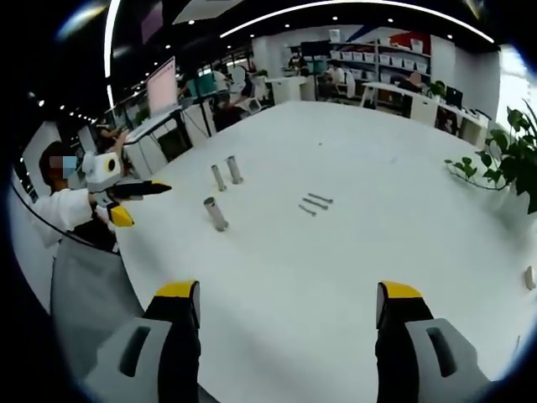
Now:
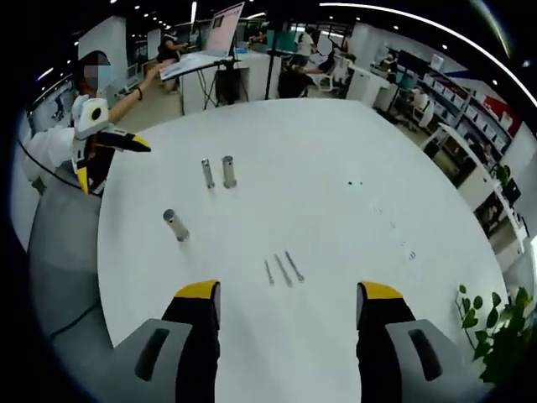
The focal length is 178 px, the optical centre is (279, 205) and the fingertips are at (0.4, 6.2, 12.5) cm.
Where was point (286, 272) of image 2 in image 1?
[317, 203]
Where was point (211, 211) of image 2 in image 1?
[235, 201]
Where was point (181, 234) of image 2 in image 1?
[221, 225]
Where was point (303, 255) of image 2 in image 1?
[323, 189]
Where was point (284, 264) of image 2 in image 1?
[312, 200]
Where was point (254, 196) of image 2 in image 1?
[261, 179]
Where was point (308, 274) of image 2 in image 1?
[334, 196]
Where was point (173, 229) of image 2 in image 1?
[213, 221]
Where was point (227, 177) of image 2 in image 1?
[235, 174]
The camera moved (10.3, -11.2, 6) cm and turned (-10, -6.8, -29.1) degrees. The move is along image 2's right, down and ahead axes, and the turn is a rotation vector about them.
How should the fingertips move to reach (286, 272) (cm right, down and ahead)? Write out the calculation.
Match in image 1: (317, 203)
Lens distortion: small
With the camera's turn undone = (317, 203) rotated by (10, 6.8, 29.1) degrees = (343, 197)
Parallax in y = 197 - 272 = -75 px
Pixels from centre = 197 - 205 = -8 px
Depth = (focal length × move down - pixels from centre × move ahead) / parallax = (178 × (-11.2) - (-8) × 6) / (-75) = (-1993.6 - (-48)) / (-75) = -1945.6 / (-75) = 25.9 cm
Right of the camera ≈ 1.0 cm
Down from the camera ≈ 10.3 cm
Offset = (right, down, depth) - fingertips = (1.0, 10.3, 25.9) - (0.4, 6.2, 12.5) = (0.6, 4.1, 13.4) cm
Between the fingers? no
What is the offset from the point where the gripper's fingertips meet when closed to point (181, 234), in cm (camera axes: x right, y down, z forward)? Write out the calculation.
Match in image 1: (221, 225)
Lens distortion: too large to triangulate
Estimated depth ≈ 24.7 cm
Right of the camera ≈ -15.4 cm
Down from the camera ≈ 4.6 cm
Offset = (right, down, depth) - fingertips = (-15.4, 4.6, 24.7) - (0.4, 6.2, 12.5) = (-15.8, -1.6, 12.2) cm
Between the fingers? no
